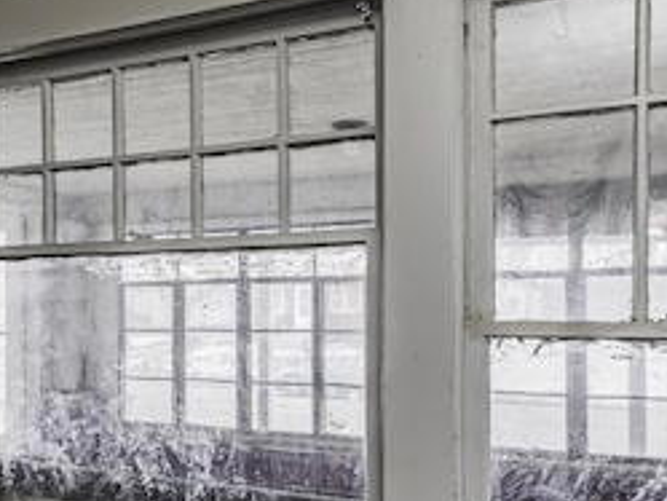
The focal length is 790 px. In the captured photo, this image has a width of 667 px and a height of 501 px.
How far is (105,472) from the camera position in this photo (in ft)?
6.84

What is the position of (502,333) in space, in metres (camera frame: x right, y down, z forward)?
(0.34, 0.17, 1.64)

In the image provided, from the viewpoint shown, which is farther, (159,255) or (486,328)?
(159,255)

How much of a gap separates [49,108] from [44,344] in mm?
653

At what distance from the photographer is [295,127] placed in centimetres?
189

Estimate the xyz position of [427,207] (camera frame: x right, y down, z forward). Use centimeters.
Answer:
(19, -8, 165)

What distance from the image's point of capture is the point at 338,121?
6.07 feet

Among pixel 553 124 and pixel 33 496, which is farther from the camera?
pixel 33 496

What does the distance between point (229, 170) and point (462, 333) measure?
0.71 meters

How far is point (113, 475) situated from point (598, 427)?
1.24 metres

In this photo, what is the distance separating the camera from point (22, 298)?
2208mm

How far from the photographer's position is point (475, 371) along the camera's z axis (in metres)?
1.66

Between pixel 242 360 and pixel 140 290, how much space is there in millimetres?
346

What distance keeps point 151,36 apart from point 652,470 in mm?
1512

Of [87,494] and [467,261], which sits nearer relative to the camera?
[467,261]

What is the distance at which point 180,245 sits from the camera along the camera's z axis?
1.93m

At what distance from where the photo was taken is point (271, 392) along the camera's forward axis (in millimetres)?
1915

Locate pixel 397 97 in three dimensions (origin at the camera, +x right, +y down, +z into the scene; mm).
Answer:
(130, -313, 1685)

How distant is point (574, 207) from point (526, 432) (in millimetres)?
472

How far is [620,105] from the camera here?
1611mm

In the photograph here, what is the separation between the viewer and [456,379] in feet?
5.34
